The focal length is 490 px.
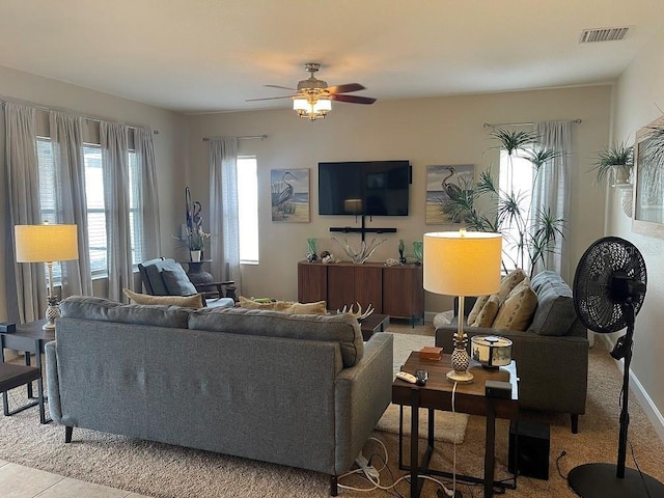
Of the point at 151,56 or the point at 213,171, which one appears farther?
the point at 213,171

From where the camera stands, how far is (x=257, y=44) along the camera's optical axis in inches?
151

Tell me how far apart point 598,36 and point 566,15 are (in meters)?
0.61

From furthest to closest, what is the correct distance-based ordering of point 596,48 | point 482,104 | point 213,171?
point 213,171 > point 482,104 > point 596,48

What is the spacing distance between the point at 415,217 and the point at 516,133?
4.84 feet

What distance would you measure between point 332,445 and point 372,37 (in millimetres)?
2859

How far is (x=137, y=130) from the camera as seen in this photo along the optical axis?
5957 millimetres

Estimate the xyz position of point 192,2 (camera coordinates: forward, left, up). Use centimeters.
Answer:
(304, 86, 152)

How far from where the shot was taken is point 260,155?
6.61 meters

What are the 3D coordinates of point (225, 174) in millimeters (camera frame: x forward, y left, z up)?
(6707, 1445, 1008)

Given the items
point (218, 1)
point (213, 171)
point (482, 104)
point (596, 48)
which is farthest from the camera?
point (213, 171)

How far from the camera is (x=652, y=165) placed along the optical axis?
130 inches

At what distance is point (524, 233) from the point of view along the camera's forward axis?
18.3ft

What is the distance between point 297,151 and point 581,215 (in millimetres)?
3482

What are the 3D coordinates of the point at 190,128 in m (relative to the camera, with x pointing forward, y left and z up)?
(6.91, 1.98, 1.69)

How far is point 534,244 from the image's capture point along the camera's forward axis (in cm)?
514

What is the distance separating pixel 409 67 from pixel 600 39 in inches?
60.7

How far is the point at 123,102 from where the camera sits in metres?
5.81

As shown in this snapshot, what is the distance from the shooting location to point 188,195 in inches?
272

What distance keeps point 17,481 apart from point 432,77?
455 cm

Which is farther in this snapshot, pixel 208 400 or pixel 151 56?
pixel 151 56

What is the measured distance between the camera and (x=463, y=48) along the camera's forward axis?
13.0 feet

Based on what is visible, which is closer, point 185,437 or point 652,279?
point 185,437
